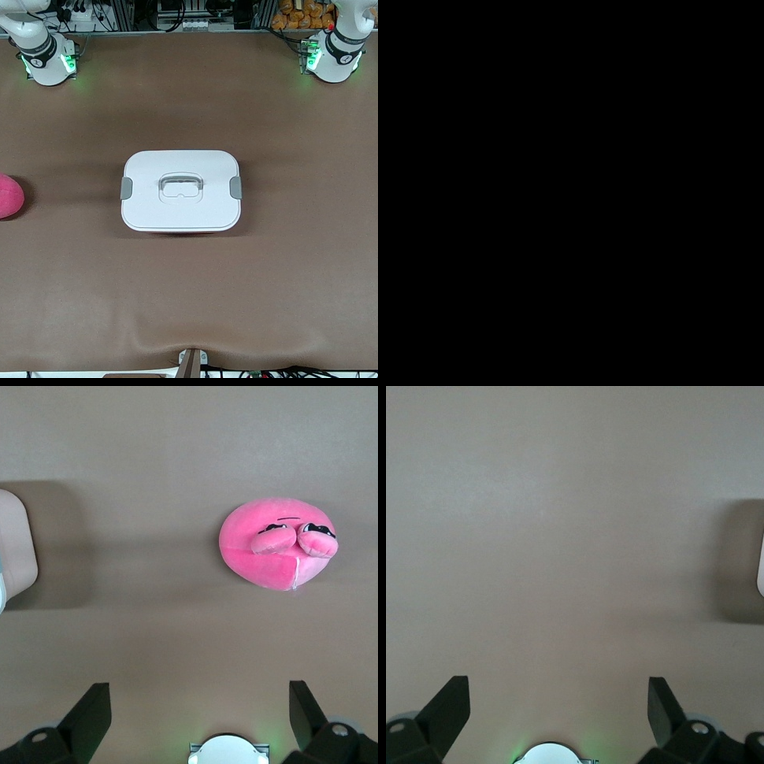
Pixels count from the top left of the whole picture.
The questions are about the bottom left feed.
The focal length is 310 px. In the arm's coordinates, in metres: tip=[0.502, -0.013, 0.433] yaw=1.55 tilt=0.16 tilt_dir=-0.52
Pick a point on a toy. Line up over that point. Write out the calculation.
Toy: at (276, 543)
Going straight down, the gripper lands at: (227, 557)
Error right in the image ≈ 0.066 m
Error up in the image ≈ 0.039 m
Image right, in the arm's axes = (cos(yaw), sin(yaw)) = (cos(1.55), sin(1.55)) = (0.021, 1.000)
Image up, in the arm's axes = (-sin(yaw), cos(yaw)) = (-1.000, 0.021)
Move = error right * image right + error up * image up = 0.066 * (0.021, 1.000) + 0.039 * (-1.000, 0.021) = (-0.038, 0.067) m
Goal = tip + move = (0.502, -0.013) + (-0.038, 0.067) = (0.464, 0.054) m
Distance to move = sqrt((-0.038)^2 + 0.067^2) = 0.077 m
Lined up before moving (within 0.02 m)? 0.077 >= 0.02, so no
